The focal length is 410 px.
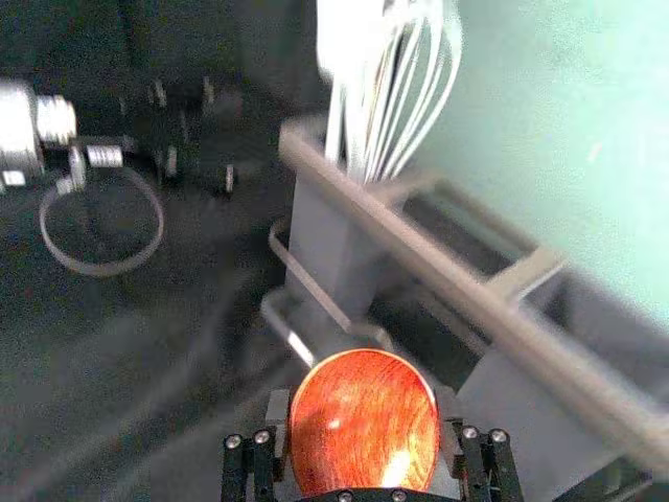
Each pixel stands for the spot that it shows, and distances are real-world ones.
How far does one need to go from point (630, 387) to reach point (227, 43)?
2.511 ft

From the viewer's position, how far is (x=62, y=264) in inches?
13.43

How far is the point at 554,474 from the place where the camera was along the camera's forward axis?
17.2cm

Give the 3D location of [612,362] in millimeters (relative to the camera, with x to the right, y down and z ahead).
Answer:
(124, 49, 182)

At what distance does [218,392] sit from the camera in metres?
0.282

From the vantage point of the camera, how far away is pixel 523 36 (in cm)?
65.2

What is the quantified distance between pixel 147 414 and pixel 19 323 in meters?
0.124

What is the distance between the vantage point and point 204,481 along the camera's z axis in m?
0.239

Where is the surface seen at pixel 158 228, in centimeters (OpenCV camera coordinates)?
(-16.7, -2.3, 39.2)

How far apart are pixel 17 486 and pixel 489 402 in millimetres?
253

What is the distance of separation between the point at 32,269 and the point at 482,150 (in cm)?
71.6

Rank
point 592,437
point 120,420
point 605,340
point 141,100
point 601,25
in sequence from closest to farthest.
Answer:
1. point 592,437
2. point 605,340
3. point 120,420
4. point 141,100
5. point 601,25

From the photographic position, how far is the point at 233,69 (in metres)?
0.763

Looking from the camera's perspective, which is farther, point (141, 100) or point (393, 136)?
point (141, 100)

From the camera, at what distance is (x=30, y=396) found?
25.8cm

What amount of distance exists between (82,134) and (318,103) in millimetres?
658

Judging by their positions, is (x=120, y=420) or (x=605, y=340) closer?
(x=605, y=340)

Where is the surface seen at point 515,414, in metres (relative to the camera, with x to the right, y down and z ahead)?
(0.080, 0.071, 0.179)

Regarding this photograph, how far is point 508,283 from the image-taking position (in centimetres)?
17.1

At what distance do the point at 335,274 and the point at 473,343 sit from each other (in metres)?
0.174

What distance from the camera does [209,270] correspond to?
0.364 metres

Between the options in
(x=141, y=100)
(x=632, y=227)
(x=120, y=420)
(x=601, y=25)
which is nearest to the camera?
(x=120, y=420)

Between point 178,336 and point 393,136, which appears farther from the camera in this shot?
point 178,336
